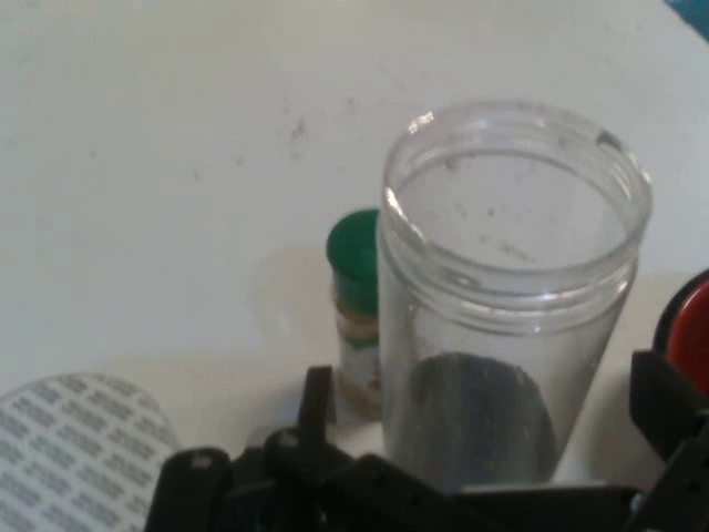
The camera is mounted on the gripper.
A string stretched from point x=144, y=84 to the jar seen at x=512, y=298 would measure 417 millimetres.
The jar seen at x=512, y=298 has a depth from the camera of 143 millimetres.
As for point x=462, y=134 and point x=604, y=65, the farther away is point x=604, y=65.
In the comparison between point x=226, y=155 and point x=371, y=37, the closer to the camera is point x=226, y=155.
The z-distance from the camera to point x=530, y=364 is 161 millimetres.
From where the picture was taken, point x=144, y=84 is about 489 millimetres away.
